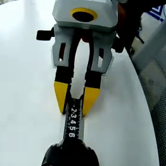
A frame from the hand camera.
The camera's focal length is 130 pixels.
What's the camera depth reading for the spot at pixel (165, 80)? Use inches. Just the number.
10.2
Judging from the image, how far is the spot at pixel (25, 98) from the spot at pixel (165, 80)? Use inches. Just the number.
11.3
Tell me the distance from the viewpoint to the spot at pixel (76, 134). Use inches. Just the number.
6.9
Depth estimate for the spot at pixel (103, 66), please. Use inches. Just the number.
7.4
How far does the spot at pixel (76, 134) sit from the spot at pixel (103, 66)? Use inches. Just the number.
4.0
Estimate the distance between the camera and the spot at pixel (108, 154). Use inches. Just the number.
6.3
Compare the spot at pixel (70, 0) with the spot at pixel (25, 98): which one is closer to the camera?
spot at pixel (70, 0)
